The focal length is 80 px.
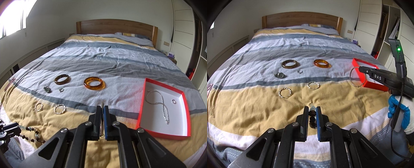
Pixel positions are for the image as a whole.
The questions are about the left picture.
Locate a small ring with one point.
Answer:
(173, 101)

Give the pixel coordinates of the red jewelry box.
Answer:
(186, 102)

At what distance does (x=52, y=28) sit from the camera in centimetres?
116.2

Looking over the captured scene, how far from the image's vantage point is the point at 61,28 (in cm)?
145.8

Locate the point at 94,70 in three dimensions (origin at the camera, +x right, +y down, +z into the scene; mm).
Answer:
(-40, -85, 395)

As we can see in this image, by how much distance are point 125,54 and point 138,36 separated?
1.07 metres

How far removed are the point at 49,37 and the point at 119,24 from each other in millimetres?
1540

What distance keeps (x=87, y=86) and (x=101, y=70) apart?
0.436 ft

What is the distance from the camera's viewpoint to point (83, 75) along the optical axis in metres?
0.36

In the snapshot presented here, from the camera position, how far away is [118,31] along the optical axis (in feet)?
4.45

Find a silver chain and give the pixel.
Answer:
(162,102)

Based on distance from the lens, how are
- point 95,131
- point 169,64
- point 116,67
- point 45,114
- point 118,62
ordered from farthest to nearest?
point 169,64 > point 118,62 > point 116,67 > point 45,114 > point 95,131

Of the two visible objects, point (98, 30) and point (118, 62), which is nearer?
point (118, 62)

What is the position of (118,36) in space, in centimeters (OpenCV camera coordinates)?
(29.1, -93.0, 122.0)

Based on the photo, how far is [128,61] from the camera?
0.51 meters

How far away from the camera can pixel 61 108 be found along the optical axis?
8.70 inches

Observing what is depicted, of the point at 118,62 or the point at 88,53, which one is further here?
the point at 88,53

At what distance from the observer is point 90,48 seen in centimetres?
77.0

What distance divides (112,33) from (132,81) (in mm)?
1560

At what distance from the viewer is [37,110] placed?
20.1cm

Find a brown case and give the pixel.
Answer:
(11, 82)
